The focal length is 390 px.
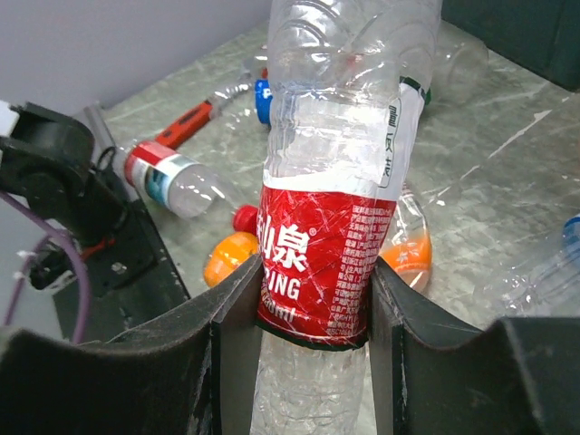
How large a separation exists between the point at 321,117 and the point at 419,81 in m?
0.032

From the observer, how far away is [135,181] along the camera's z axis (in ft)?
1.538

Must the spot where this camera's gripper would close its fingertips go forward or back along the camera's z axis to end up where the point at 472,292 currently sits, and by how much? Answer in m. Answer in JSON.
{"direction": "forward", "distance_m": 0.170}

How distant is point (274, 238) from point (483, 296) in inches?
10.39

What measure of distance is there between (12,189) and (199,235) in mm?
174

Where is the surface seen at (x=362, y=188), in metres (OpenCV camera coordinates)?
(0.021, -0.008, 0.111)

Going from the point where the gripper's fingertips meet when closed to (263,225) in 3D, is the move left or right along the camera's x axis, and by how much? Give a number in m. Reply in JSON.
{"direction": "left", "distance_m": 0.019}

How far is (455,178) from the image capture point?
392 mm

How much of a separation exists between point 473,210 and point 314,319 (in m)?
0.304

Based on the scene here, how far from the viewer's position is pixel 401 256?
305mm

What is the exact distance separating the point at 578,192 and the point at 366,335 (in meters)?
0.374

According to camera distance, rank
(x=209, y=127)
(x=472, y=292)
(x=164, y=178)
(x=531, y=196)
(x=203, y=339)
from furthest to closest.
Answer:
(x=209, y=127), (x=164, y=178), (x=531, y=196), (x=472, y=292), (x=203, y=339)

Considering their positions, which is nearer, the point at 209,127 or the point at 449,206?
the point at 449,206

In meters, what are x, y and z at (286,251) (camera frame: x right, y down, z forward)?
(-0.001, 0.010, 0.116)

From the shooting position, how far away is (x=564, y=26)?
36.9 centimetres

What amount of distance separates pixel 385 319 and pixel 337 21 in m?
0.086

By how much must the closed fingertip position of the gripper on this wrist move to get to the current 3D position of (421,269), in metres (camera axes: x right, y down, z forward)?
(0.092, 0.023, 0.148)

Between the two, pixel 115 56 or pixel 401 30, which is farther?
pixel 115 56

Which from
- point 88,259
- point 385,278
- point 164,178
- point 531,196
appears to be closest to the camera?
point 385,278

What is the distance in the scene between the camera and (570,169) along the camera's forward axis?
14.05 inches

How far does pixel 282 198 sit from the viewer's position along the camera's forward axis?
0.117m

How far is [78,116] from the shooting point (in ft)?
2.249

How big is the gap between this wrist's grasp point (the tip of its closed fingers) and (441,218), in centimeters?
26.0

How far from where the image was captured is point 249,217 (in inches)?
15.15

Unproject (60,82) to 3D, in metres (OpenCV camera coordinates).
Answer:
(-0.355, -0.209, 0.648)

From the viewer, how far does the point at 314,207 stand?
0.367 ft

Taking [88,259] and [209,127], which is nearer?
[88,259]
